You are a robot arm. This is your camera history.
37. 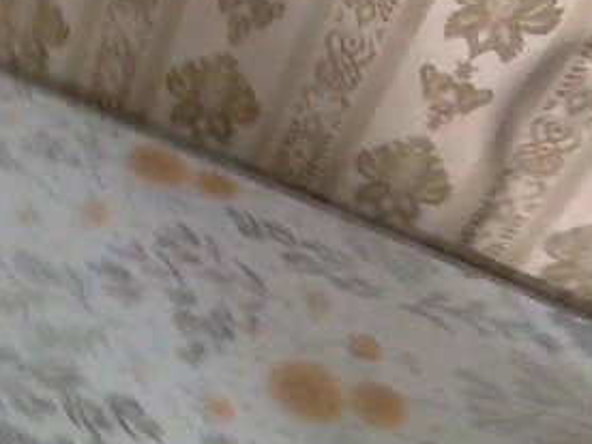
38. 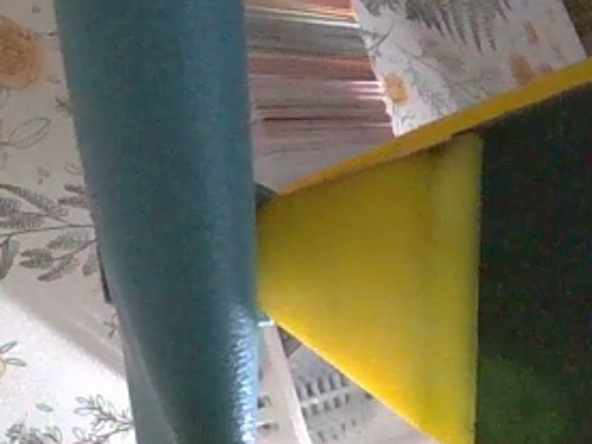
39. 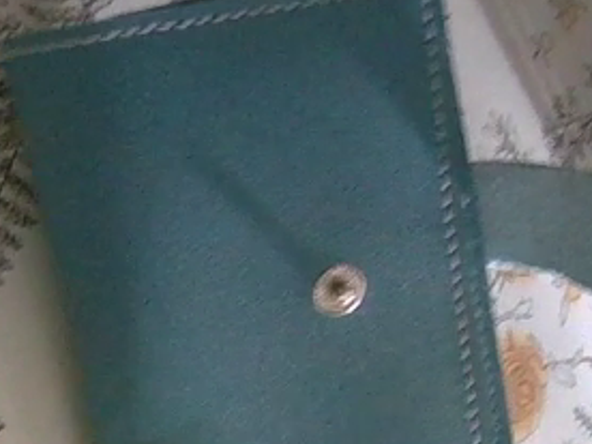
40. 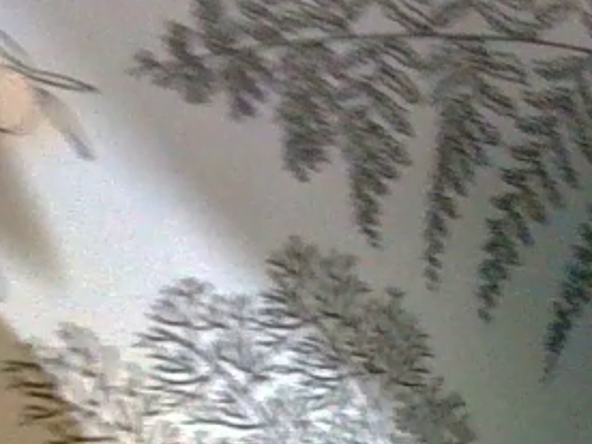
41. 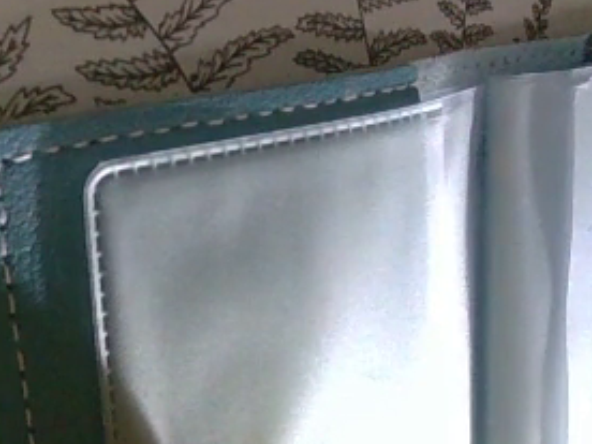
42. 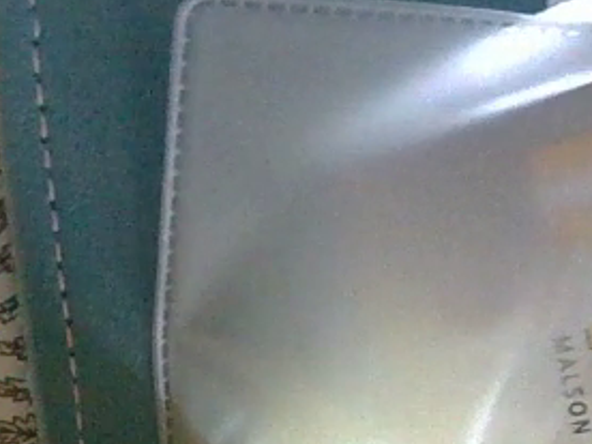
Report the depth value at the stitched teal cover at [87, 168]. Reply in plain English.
Relative to the camera, the stitched teal cover at [87, 168] sits at a depth of 7.6 cm.
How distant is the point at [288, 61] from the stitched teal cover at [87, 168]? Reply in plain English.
Measured point to point, the stitched teal cover at [87, 168] and the point at [288, 61] are 2.2 cm apart.
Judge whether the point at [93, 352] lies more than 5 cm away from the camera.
Yes
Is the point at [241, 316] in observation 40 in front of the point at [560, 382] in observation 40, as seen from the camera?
Yes
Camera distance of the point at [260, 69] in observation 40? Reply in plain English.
By my estimate, the point at [260, 69] in observation 40 is 9.9 cm from the camera.
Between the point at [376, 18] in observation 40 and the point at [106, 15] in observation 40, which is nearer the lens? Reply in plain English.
Weighing the point at [106, 15] in observation 40 against the point at [376, 18] in observation 40 for camera distance, the nearer is the point at [106, 15] in observation 40.
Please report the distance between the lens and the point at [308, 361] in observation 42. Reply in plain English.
The z-distance from the camera to the point at [308, 361] in observation 42 is 9.1 cm.
